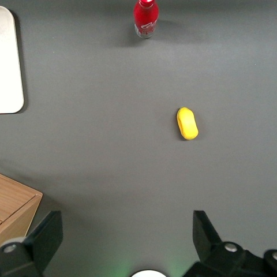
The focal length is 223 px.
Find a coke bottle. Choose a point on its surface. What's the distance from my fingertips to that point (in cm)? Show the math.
Where the fingertips would meet: at (124, 215), depth ~ 15.5 cm
Coke bottle: at (146, 17), depth ~ 43.0 cm
Forward = object depth - fingertip depth = 43.0 - 15.5 = 27.5 cm
Right of the fingertips ~ 2.4 cm
Down from the fingertips ~ -28.9 cm
Straight-line distance = sqrt(forward**2 + right**2 + down**2) = sqrt(27.5**2 + 2.4**2 + (-28.9)**2) = 40.0 cm
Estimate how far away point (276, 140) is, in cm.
61.2
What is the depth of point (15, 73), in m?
0.581
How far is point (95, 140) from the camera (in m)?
0.611
